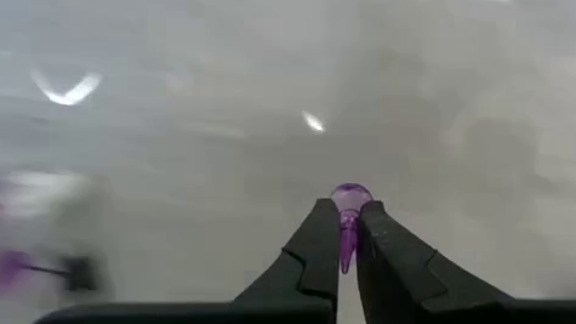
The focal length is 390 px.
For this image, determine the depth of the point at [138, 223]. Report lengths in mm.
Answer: 169
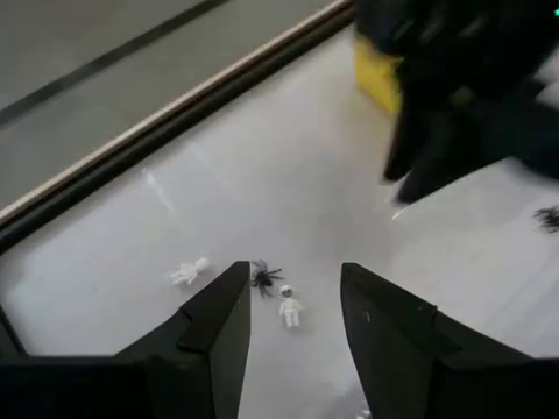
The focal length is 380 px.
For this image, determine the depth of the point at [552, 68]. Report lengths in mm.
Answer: 443
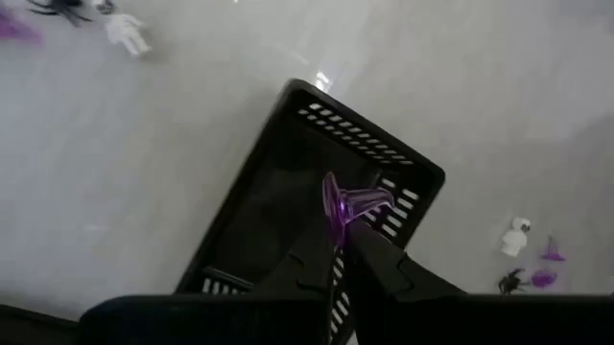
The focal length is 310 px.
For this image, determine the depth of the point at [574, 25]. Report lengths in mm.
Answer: 249
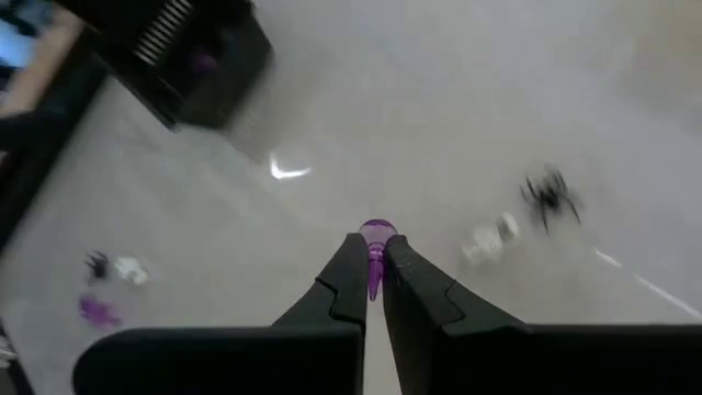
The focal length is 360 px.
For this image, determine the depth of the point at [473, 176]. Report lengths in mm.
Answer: 228
